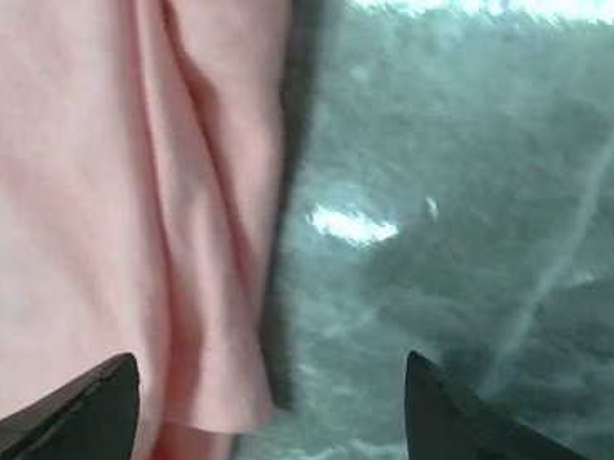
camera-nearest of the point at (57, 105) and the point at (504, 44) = point at (504, 44)
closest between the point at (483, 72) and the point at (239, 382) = point at (483, 72)
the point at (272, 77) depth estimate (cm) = 15.3
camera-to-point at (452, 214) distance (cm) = 14.1
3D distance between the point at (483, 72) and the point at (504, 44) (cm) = 0.7
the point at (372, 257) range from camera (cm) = 15.7
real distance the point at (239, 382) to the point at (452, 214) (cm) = 7.9
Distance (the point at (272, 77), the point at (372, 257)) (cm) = 4.8
